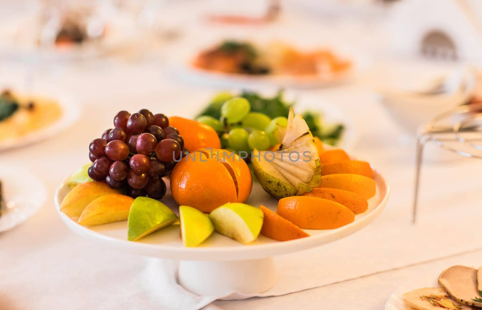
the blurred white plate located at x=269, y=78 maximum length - 307 mm
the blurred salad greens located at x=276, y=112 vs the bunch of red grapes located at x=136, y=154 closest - The bunch of red grapes
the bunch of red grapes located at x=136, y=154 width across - 81 mm
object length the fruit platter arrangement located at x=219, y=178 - 260 mm
